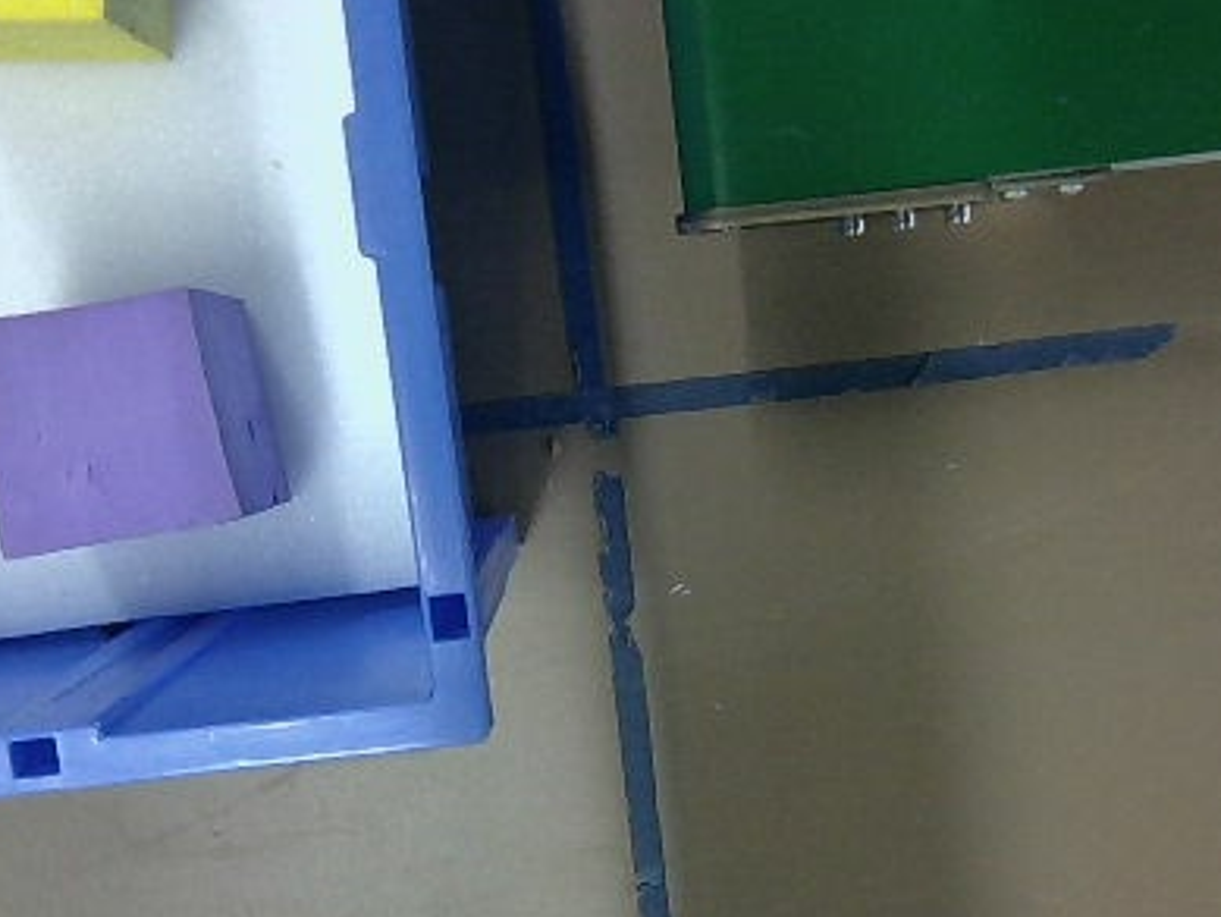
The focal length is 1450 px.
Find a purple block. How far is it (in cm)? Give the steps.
Location: (123, 422)
Opposite edges: (103, 302), (144, 534)
Size in the image = √((144 - 103)² + (534 - 302)²) = 236 px
True size ≈ 5.7 cm
Depth = focal length · true size / size in the image = 1450 · 5.7 / 236 = 35.0 cm
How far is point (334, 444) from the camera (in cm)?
41.8
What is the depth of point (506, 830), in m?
0.470
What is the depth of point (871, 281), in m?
0.449
